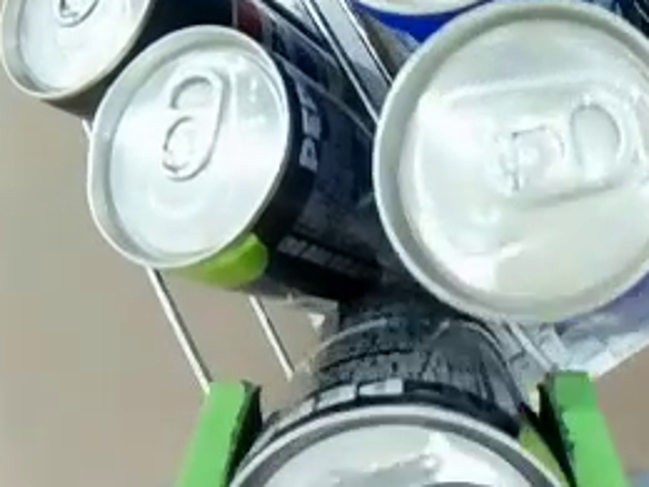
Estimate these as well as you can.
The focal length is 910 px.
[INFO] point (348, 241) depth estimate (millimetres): 209
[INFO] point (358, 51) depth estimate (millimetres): 303
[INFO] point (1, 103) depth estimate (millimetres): 387
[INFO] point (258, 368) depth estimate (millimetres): 316
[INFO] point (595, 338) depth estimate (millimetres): 252
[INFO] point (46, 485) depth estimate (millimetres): 355
